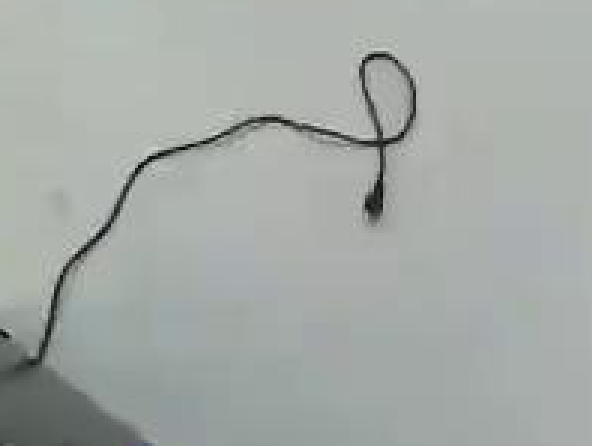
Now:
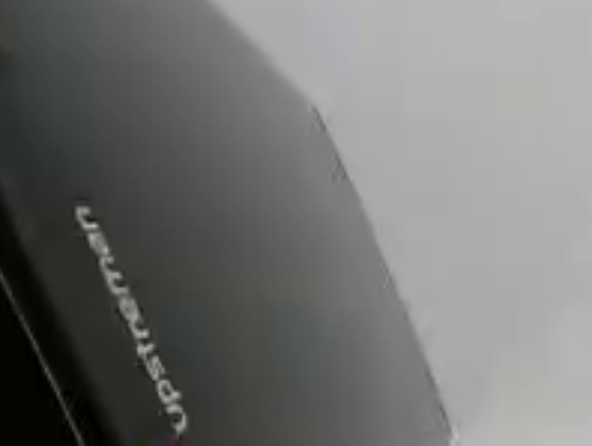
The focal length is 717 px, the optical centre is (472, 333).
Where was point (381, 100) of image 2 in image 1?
out of view
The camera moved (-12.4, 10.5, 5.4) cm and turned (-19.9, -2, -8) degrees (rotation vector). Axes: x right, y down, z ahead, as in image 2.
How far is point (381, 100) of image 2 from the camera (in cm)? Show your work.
Same point in image 1: out of view, so can't triangulate
Depth by eye ≈ 94.0 cm
